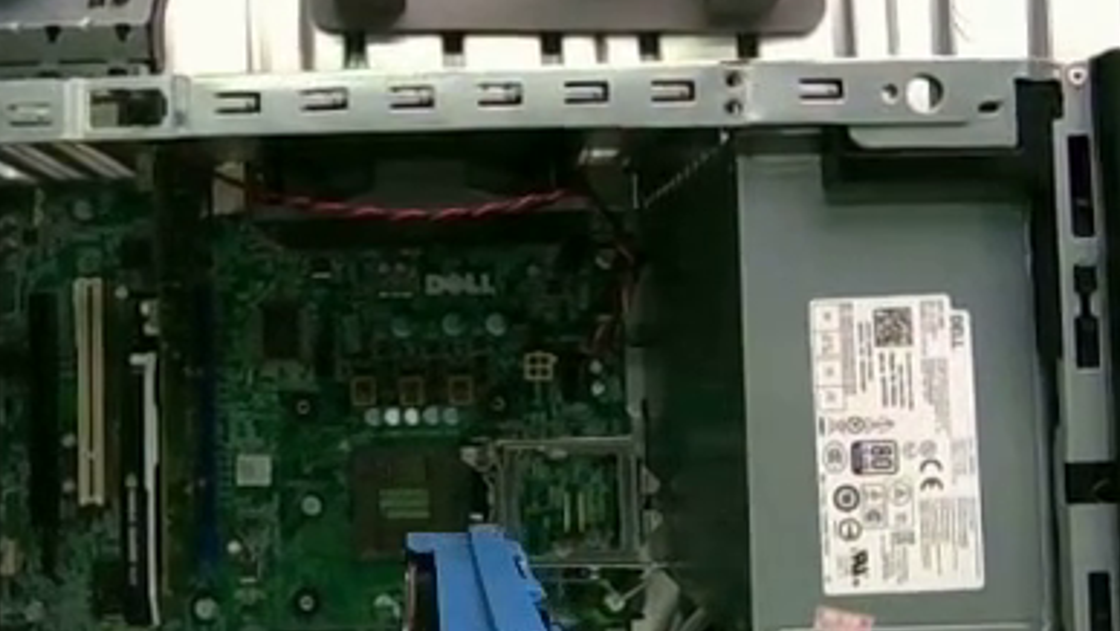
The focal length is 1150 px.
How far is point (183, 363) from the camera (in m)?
0.395
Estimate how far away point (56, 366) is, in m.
0.439
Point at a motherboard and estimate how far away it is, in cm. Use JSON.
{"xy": [256, 395], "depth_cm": 44.2}
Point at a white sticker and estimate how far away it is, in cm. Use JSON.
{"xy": [892, 357], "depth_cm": 30.0}
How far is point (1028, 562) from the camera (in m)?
0.296
